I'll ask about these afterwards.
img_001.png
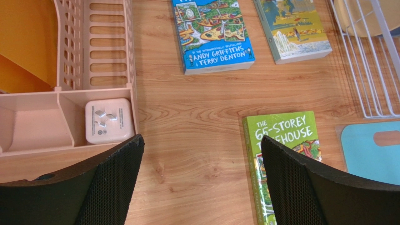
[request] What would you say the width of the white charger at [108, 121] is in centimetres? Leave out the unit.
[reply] 5.8
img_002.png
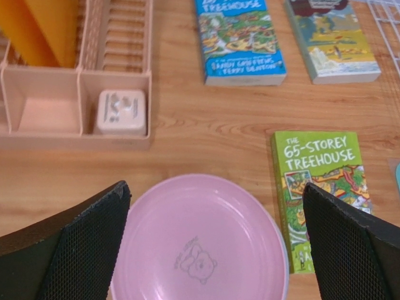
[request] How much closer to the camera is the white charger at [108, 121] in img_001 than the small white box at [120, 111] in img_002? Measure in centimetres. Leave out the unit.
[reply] 11.6
